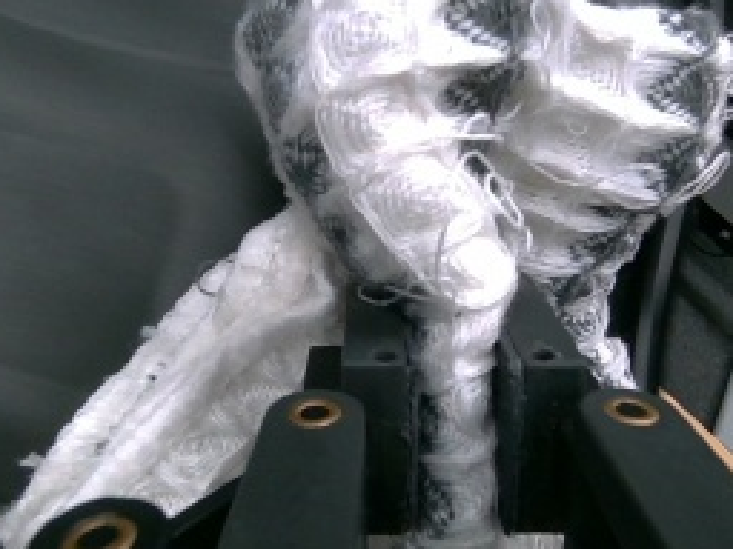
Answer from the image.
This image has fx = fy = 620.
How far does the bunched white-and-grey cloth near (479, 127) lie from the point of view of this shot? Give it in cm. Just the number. 9.0
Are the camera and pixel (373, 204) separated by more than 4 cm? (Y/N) Y
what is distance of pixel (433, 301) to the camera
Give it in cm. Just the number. 8.7
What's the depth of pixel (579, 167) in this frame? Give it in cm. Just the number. 9.9
